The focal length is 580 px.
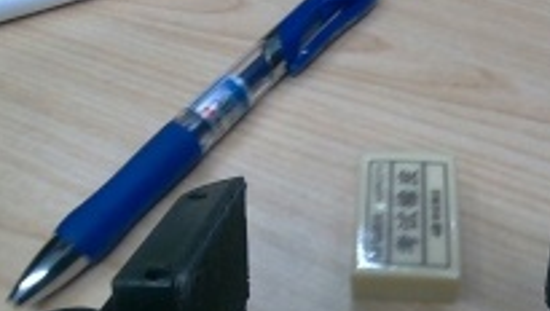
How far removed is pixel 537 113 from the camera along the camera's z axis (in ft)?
0.499

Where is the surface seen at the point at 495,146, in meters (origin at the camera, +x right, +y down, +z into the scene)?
(0.057, -0.002, 0.147)

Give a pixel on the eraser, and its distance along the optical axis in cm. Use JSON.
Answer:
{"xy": [409, 229], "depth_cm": 11.9}

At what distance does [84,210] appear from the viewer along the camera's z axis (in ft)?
0.442

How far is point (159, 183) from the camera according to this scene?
142 millimetres

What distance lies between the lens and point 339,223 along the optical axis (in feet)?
0.449

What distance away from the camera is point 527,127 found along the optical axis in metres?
0.150

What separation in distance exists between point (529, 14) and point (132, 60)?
0.123 metres

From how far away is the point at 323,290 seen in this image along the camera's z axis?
12.6cm

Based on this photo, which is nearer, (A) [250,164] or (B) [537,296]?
(B) [537,296]

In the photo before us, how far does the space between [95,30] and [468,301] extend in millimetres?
141

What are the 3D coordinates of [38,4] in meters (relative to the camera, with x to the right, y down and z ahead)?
(-0.074, -0.048, 0.198)

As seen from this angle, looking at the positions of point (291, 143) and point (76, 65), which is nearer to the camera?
point (291, 143)

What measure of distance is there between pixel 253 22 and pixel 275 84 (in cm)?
3.2

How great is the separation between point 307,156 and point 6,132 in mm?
83

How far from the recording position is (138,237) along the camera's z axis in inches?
5.51

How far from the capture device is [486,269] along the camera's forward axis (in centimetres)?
12.4

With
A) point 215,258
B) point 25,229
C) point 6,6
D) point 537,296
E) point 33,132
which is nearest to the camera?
point 215,258
